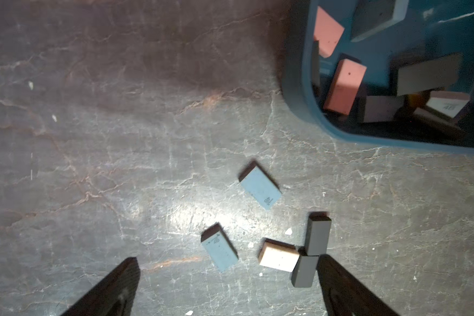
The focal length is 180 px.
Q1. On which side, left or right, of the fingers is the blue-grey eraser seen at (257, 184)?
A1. right

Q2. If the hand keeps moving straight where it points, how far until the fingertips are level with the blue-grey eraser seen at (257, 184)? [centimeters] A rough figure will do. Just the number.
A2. 10

